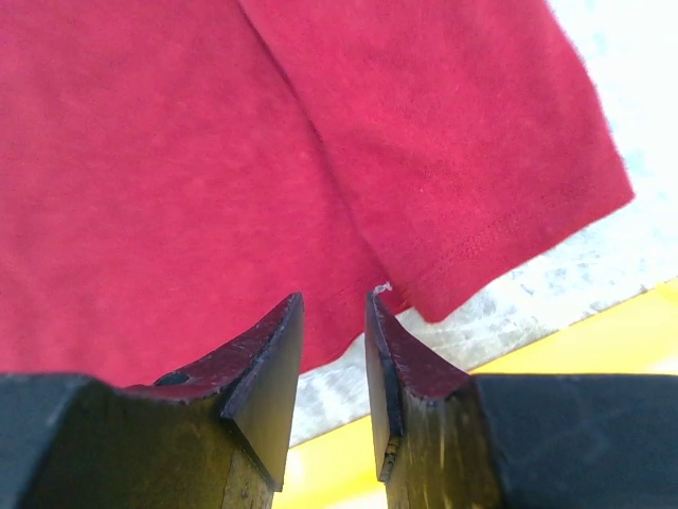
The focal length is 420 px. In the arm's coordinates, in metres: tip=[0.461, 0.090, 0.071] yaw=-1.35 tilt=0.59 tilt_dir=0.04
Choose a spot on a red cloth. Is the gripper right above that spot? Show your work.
Red cloth: pixel (213, 159)
Spot straight below the gripper: (324, 257)
Offset right in the image ≈ -0.048 m
Offset up in the image ≈ 0.048 m
Image right, in the arm's axes = (cos(yaw), sin(yaw)) = (cos(-1.35), sin(-1.35)) = (0.219, -0.976)
Image up, in the arm's axes = (-sin(yaw), cos(yaw)) = (0.976, 0.219)
Move = offset right × image right + offset up × image up = -0.048 × (0.219, -0.976) + 0.048 × (0.976, 0.219) = (0.036, 0.057) m
Goal = tip + move = (0.461, 0.090) + (0.036, 0.057) = (0.497, 0.147) m
Length of the move = √(0.036² + 0.057²) = 0.067 m
Lined up (within 0.02 m)? 0.067 ≥ 0.02, so no
